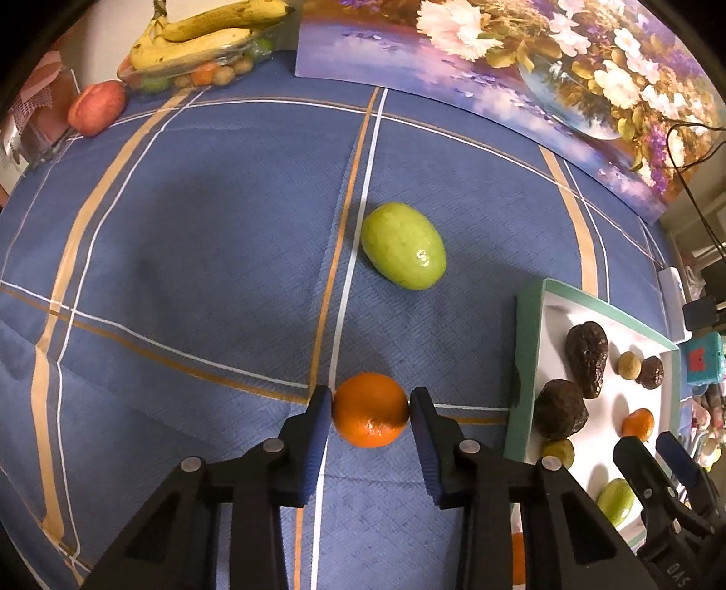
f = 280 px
With pixel rows counted downward from the top edge, which has the larger row number, the dark brown fruit seen at (586, 345) or the green fruit seen at (399, 240)? Answer: The dark brown fruit.
Suppose a haze effect is added that grows stronger toward the top of the picture; which of the dark brown fruit seen at (586, 345) or the green fruit seen at (399, 240) looks hazier? Answer: The green fruit.
Say the dark brown fruit seen at (586, 345) is blown leftward. Does it drift toward the middle or the edge of the image? Answer: The middle.
The dark brown fruit seen at (586, 345) lands on which side, right or left, if the image is flipped top-to-bottom? Answer: Right.
